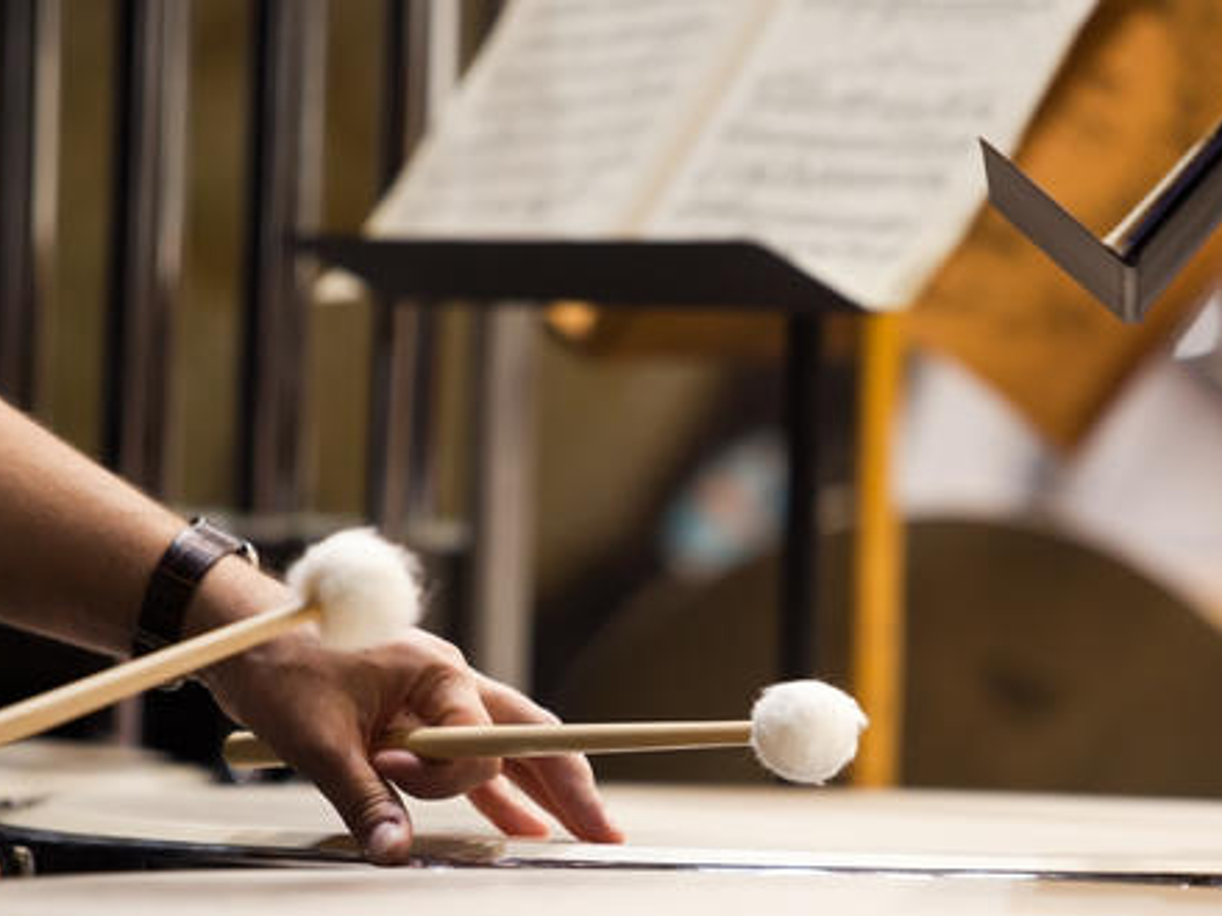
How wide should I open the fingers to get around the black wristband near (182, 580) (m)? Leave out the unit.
0.020

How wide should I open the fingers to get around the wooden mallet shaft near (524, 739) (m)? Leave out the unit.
0.012

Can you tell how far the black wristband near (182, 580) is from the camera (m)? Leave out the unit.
1.903

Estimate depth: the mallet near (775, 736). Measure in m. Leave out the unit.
1.719

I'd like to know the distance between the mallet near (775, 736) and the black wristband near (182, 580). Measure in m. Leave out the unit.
0.328

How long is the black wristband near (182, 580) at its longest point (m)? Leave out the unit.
0.068

